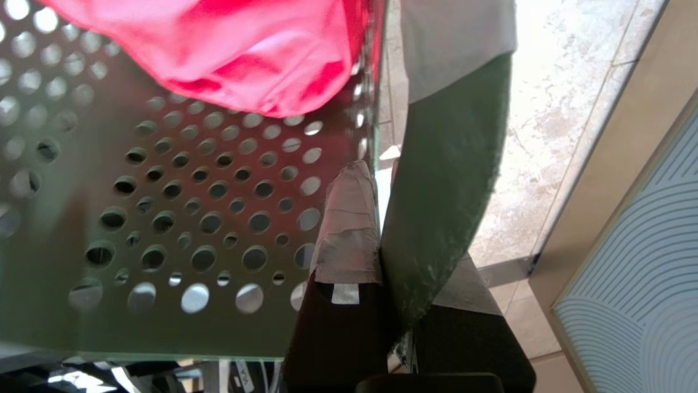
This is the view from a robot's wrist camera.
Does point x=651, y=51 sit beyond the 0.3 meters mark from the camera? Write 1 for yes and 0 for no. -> 1
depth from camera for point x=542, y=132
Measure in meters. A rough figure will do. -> Approximately 0.71 meters.
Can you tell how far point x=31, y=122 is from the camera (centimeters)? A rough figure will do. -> It's about 20 centimeters away.
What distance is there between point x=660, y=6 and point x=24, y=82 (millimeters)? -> Around 707 millimeters.
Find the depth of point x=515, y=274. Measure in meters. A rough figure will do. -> Depth: 1.17 meters.
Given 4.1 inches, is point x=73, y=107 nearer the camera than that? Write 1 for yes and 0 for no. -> 0
